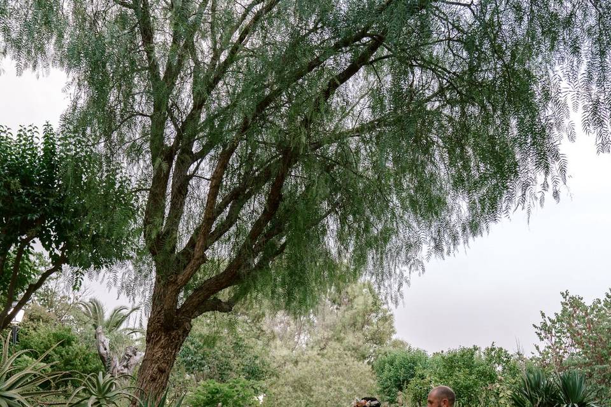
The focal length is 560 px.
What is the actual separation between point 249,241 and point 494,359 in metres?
6.04

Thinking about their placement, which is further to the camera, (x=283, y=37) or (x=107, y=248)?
(x=107, y=248)

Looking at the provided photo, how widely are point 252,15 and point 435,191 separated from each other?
7.92 ft

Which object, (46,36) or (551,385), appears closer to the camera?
(46,36)

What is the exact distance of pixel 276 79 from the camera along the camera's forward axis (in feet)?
14.8

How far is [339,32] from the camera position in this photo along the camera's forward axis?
4.11 metres

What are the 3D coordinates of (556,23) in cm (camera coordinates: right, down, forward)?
(161, -115, 355)

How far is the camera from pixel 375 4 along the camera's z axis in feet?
12.6

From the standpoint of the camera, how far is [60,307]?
672 inches

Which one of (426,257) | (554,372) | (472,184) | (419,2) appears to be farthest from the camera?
(554,372)

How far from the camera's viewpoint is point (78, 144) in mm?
5598

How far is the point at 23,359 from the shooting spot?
11227mm

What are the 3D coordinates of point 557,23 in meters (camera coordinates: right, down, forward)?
(1.61, -1.15, 3.54)

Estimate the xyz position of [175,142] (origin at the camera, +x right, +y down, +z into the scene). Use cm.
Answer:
(-145, -69, 620)

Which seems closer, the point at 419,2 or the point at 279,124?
the point at 419,2

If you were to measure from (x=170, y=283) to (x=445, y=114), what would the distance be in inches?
134

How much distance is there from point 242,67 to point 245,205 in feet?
6.21

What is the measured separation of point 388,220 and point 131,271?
2987 mm

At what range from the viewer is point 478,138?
4340mm

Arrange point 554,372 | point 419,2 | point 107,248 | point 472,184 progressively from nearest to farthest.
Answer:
point 419,2 → point 472,184 → point 107,248 → point 554,372

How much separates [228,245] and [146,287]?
104 centimetres

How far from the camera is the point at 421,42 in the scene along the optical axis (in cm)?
400

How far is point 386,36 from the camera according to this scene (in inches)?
141
